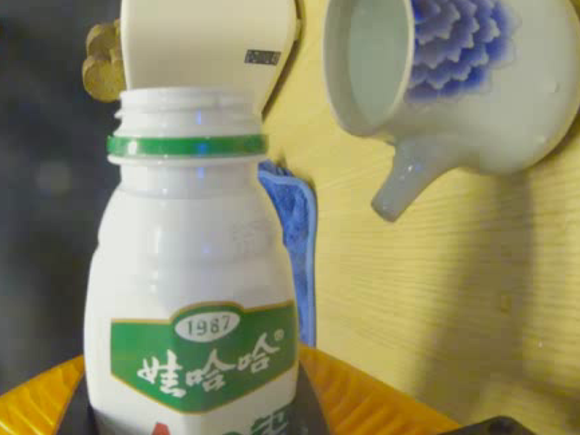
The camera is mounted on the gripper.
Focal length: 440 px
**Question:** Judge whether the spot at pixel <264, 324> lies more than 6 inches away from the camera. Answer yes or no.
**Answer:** No.

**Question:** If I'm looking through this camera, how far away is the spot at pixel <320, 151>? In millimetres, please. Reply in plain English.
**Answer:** Measured from the camera, the spot at pixel <320, 151> is 392 millimetres away.

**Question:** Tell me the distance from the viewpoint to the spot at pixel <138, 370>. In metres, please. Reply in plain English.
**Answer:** In camera coordinates, the spot at pixel <138, 370> has a depth of 0.091 metres.

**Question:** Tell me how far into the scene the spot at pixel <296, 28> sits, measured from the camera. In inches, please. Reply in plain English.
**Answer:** The spot at pixel <296, 28> is at a depth of 15.3 inches.

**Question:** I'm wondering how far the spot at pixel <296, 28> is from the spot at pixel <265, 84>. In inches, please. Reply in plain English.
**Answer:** The vector from the spot at pixel <265, 84> to the spot at pixel <296, 28> has a length of 3.6 inches.

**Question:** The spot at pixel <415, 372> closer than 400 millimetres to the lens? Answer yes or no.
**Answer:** Yes.

